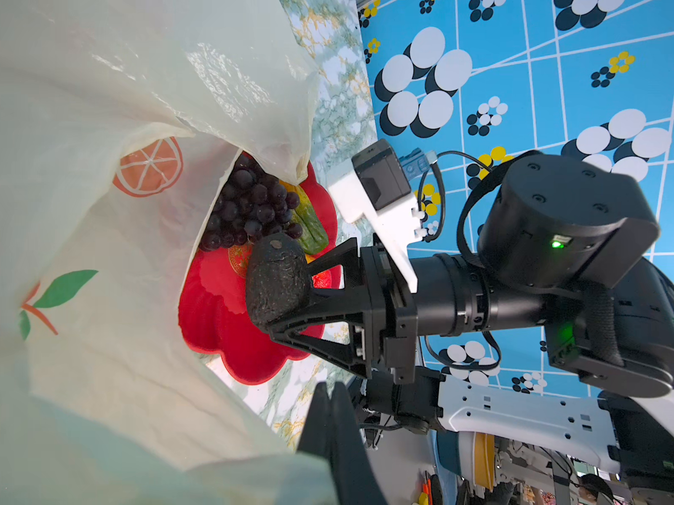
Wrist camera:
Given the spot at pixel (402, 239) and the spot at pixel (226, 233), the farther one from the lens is the spot at pixel (226, 233).
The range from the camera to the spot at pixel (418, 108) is 66.9 cm.
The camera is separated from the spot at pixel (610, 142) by 52.3 cm.
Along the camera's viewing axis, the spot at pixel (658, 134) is 49.0 cm out.
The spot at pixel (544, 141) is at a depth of 56.9 cm.
